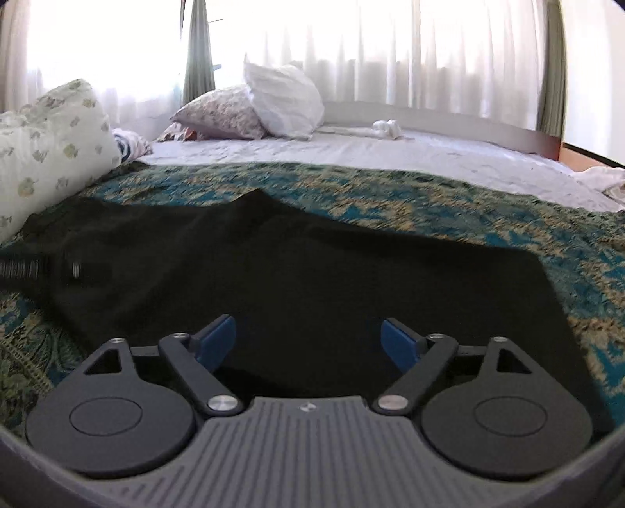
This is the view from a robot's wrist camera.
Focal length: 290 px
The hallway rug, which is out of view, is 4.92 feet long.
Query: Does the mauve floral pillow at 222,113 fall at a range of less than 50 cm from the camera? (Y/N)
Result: N
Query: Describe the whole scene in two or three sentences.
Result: A dark cloth is spread over a blue, green and tan patterned cover, with several pillows and a white-sheeted bed behind it. Bright light comes through sheer white curtains at the back. A grey and black gripper with blue-tipped fingers is in the foreground.
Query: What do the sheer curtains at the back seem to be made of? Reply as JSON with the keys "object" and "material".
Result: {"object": "sheer curtains", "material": "thin fabric"}
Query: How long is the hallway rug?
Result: The hallway rug is 4.92 feet long.
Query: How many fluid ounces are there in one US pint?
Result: There are 16 US fluid ounces in one US pint.
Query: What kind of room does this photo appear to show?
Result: A bedroom
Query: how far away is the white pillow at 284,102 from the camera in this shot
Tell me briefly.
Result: 99.7 cm from the camera.
